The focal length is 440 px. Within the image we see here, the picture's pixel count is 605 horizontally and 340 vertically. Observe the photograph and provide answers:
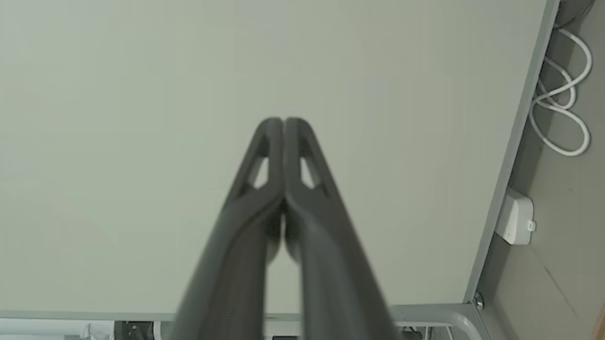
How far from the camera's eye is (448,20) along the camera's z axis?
644 mm

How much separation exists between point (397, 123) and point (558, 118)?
0.284 meters

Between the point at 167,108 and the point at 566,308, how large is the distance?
74.4 cm

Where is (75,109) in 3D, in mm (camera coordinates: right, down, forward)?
(-366, -96, 684)

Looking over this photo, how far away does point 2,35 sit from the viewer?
1.993 feet

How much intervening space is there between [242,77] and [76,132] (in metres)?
0.293

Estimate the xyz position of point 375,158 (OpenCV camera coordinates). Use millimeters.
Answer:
(127, -22, 775)

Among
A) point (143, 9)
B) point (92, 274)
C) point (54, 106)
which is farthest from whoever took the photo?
point (92, 274)

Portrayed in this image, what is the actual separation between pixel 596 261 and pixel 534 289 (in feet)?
0.634

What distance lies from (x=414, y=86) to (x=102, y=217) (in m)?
0.599

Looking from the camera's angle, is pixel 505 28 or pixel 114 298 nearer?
pixel 505 28

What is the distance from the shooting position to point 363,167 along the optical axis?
784 millimetres

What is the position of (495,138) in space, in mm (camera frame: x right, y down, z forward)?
(335, -56, 768)

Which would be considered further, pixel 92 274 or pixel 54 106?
pixel 92 274

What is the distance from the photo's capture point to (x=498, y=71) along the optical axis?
0.698m

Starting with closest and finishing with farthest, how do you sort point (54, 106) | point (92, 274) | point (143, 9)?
point (143, 9), point (54, 106), point (92, 274)

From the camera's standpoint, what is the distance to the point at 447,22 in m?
0.647

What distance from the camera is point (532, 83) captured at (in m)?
0.713

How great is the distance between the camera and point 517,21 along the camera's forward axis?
654mm

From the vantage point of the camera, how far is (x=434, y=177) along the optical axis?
0.805 m

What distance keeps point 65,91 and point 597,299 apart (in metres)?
0.881

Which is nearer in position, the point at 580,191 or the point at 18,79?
the point at 18,79

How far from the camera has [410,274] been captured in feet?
3.080
